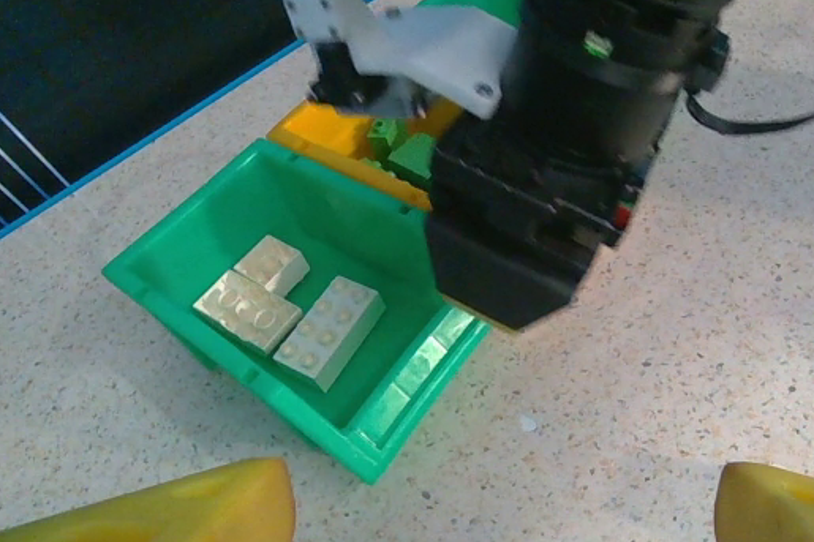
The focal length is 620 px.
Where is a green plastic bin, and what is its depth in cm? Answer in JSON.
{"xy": [354, 231], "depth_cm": 37.3}
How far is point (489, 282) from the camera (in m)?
0.225
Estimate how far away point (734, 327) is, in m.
0.344
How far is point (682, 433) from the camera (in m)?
0.312
